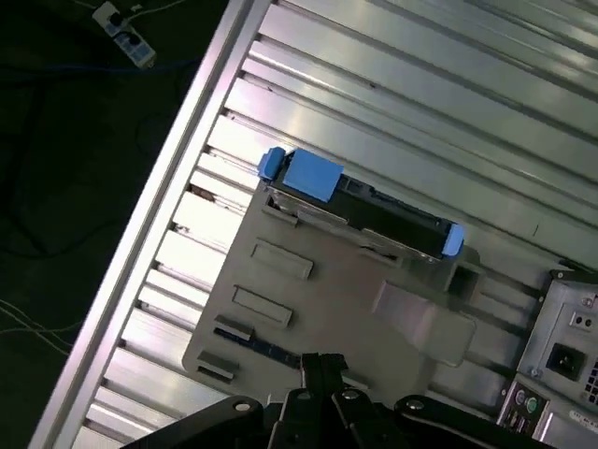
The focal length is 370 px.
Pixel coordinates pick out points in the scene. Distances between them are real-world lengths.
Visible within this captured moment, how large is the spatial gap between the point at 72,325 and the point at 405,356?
3.851ft

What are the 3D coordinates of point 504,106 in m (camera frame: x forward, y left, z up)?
(0.354, -0.200, 0.118)

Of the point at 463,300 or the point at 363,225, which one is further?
the point at 463,300

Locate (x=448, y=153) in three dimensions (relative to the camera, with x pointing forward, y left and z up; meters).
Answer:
(0.352, -0.144, 0.071)

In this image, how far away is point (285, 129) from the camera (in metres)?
0.353

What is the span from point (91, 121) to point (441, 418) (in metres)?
1.331

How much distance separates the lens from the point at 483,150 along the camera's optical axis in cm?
35.3

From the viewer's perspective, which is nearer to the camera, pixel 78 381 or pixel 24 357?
pixel 78 381

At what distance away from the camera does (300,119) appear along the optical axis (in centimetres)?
35.4

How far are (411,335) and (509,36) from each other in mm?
318

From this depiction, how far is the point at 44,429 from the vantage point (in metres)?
0.339

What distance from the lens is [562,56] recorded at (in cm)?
35.5

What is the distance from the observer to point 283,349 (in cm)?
33.5

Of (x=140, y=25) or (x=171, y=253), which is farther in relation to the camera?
(x=140, y=25)

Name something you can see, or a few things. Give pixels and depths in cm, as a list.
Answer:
- power strip [121, 42]: 114.9 cm

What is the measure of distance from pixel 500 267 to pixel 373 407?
0.974 ft

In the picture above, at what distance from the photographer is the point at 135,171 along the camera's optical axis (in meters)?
1.172

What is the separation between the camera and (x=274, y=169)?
188 millimetres
